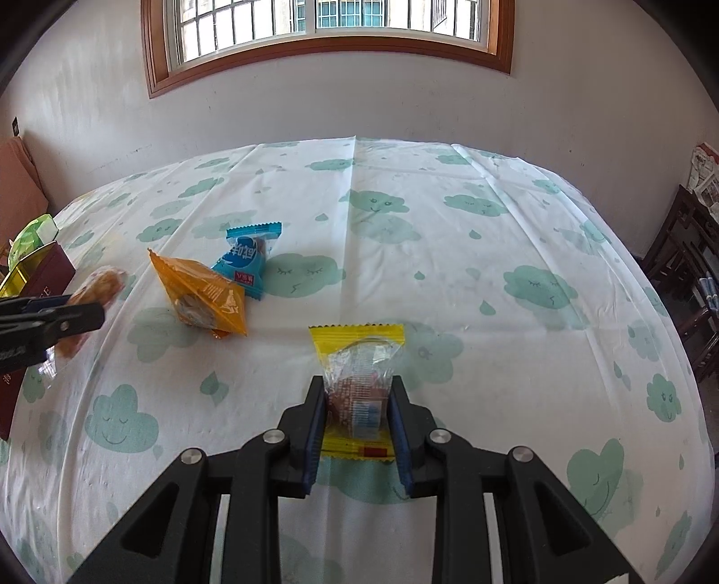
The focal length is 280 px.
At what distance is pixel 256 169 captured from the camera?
12.82 inches

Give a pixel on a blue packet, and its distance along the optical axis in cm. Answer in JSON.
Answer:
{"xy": [247, 260], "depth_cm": 16.7}

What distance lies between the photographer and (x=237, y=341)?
150 millimetres

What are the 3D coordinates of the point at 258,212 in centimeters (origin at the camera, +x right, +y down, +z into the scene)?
(-9.3, -9.5, 24.4)

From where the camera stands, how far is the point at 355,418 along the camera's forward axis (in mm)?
102

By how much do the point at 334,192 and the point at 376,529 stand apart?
28.0cm

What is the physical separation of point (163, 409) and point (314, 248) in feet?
0.498

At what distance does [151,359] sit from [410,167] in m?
0.344

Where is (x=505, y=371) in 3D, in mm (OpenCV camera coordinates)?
(84, 34, 135)

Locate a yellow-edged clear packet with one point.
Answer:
(359,359)

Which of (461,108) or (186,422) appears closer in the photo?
(186,422)

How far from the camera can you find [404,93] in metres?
0.790

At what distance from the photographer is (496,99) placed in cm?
74.3

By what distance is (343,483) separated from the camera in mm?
102

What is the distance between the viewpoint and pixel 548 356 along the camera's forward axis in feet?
0.455

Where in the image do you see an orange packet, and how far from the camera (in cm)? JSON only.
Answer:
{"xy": [202, 296], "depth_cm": 12.6}

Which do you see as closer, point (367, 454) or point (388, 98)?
point (367, 454)

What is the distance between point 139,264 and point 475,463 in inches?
11.32

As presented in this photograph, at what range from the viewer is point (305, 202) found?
25.3cm

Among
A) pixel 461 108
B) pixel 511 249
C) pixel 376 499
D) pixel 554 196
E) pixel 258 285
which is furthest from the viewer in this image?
pixel 461 108
